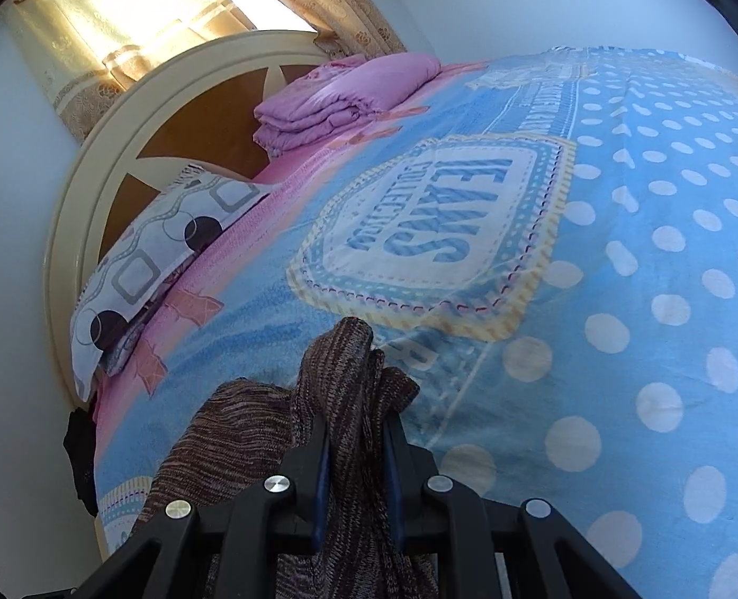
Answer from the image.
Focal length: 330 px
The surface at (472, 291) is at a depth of 22.4 cm.
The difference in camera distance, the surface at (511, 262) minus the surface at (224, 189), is -40.4 cm.
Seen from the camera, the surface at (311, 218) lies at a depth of 45.1 cm.
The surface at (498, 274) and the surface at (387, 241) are 13.2 cm apart.
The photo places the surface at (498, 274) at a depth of 22.3 cm.
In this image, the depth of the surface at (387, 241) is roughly 32.5 cm.
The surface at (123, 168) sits 69.4 cm from the camera.
